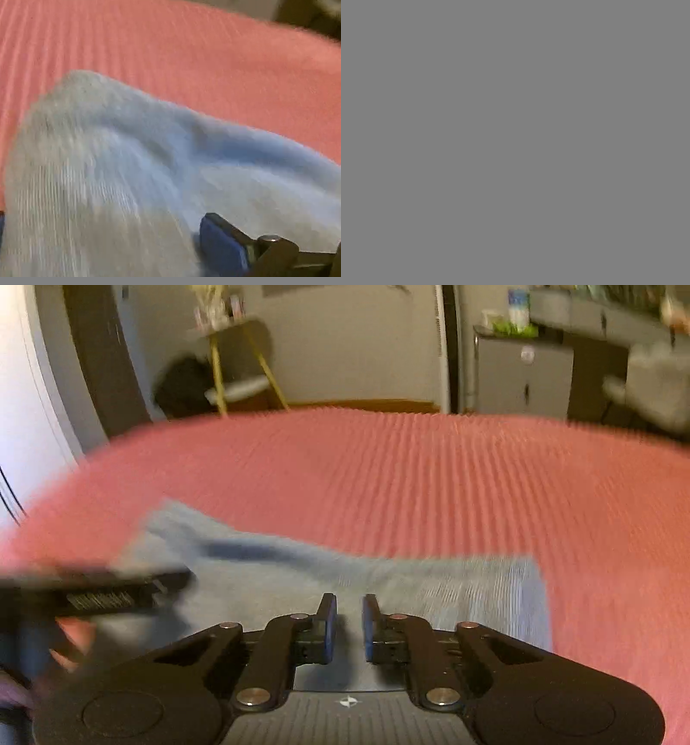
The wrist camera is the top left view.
Question: how about the point at (309, 140), is it farther than 700 millimeters from the camera
(yes/no)
Answer: no

Question: distance from the point at (132, 72) to the point at (224, 31)? [mm] Roughly is fine. Reply in plain English.
Answer: 196 millimeters or so.

Question: I want to know how far the point at (301, 76) is from the camera. [mm] Roughly is fine. Reply in plain English.
Answer: I'd say 451 millimeters.

